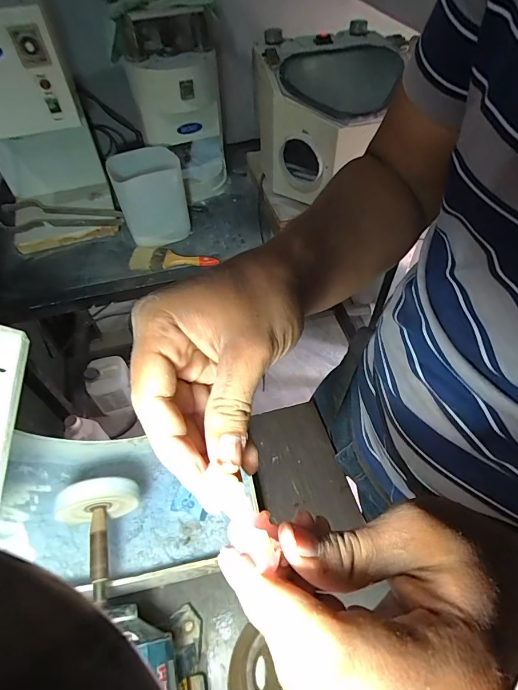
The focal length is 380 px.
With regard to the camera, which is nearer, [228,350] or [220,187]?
[228,350]

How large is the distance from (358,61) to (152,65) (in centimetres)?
42.8

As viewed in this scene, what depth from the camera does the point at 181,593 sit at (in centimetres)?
49.6

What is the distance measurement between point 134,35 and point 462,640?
1076 millimetres

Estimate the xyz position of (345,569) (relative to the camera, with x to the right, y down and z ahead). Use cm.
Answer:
(3.4, 8.9, 15.1)

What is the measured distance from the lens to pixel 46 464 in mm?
550

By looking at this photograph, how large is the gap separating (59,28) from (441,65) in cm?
81.7

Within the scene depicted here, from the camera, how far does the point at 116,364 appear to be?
1.30 meters

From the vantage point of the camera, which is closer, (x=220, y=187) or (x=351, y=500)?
(x=351, y=500)

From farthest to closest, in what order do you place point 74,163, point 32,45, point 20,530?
point 74,163 → point 32,45 → point 20,530

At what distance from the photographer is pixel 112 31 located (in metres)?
0.78

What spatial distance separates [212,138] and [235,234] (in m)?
0.28

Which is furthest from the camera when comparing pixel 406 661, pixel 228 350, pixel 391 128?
pixel 391 128

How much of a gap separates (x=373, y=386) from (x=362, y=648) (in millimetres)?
327

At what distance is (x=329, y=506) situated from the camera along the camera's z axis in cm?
55.0

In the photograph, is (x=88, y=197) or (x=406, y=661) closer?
(x=406, y=661)

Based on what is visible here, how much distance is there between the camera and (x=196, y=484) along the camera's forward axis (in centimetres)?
18.2

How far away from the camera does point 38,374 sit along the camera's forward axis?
100.1 cm

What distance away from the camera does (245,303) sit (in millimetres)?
196

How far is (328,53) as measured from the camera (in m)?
0.76

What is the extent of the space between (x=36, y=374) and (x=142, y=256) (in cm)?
44.0

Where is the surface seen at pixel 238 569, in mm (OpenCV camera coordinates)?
(-8, 86, 146)

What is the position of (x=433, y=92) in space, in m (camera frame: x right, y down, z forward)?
(0.130, -0.190, 0.286)
